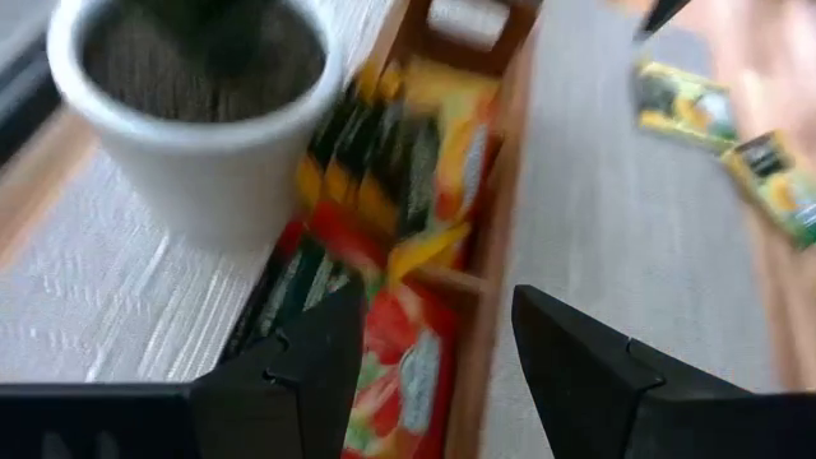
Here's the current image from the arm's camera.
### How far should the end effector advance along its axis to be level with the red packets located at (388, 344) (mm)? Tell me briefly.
Around 13 mm to go.

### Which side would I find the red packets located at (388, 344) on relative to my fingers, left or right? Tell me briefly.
left

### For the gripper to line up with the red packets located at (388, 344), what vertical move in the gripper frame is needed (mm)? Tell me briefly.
21 mm down in the wrist view.

